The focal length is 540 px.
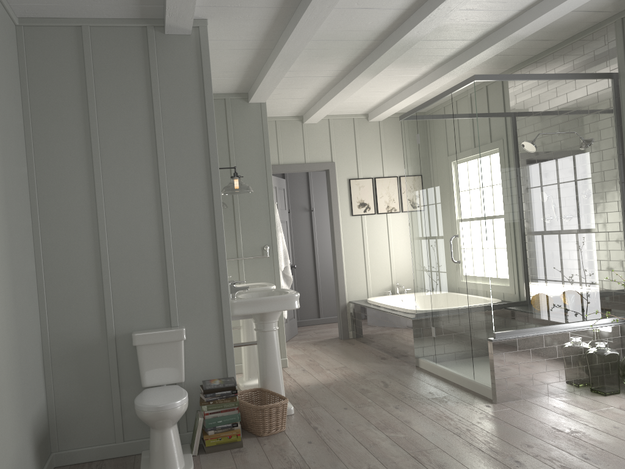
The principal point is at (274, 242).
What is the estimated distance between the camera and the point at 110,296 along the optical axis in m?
3.41

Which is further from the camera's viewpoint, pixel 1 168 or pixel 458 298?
pixel 458 298

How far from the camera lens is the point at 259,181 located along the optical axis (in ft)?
17.8

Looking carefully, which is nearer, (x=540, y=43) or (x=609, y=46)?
(x=609, y=46)

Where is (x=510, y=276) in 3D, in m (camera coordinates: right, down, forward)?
(1.72, 0.24, 3.93)

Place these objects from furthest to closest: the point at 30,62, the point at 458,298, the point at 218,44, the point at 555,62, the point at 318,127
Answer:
1. the point at 318,127
2. the point at 555,62
3. the point at 458,298
4. the point at 218,44
5. the point at 30,62

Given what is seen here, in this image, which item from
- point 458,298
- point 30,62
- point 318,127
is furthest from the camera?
point 318,127

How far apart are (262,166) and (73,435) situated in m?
3.08

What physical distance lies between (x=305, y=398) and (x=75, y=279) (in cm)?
205

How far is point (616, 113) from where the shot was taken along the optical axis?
4.12 metres

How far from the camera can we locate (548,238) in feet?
13.1

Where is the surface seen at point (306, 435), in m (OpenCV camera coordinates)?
(0.21, 1.26, 3.54)

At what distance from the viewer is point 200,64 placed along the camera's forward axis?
3.56 meters

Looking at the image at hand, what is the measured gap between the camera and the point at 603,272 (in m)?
4.10

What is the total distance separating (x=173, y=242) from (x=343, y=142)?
375 centimetres

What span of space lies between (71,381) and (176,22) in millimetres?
2329

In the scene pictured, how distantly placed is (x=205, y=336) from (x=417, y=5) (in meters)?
2.62

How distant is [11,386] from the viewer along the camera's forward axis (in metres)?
2.61

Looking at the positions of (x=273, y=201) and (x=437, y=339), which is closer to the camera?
(x=437, y=339)

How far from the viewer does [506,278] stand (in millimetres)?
3923

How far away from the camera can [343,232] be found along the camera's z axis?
22.0 feet

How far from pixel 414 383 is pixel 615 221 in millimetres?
2002

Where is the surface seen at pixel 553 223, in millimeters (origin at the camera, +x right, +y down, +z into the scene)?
(2076, -142, 4012)
